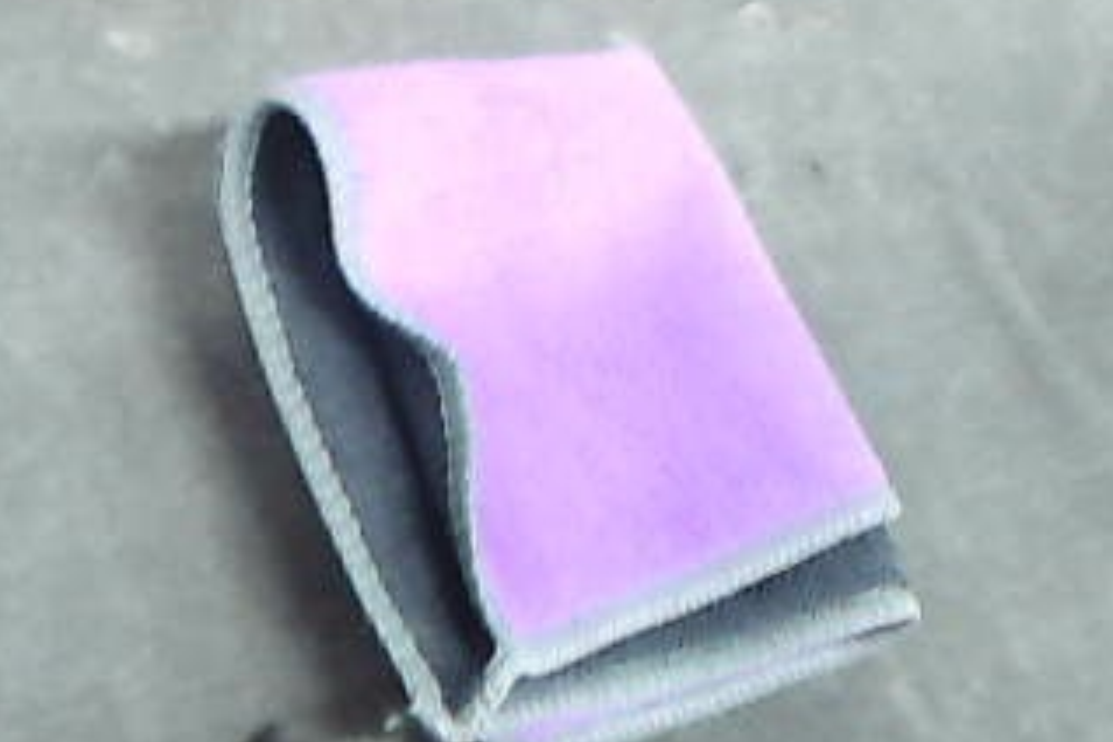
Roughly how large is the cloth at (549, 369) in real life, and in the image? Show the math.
Real span: about 13.2 cm
Endpoints: (417, 65), (699, 713)
Span in pixels = sqrt((699 - 417)^2 + (713 - 65)^2) = 707 px
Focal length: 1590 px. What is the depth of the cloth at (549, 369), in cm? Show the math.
Distance from the camera = focal length * real span / span in pixels = 1590 * 13.2 / 707 = 29.7 cm
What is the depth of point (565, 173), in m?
0.32
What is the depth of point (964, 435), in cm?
36.3
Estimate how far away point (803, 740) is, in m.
0.31
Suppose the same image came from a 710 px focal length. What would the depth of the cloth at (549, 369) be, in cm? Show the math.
Distance from the camera = focal length * real span / span in pixels = 710 * 13.2 / 707 = 13.3 cm
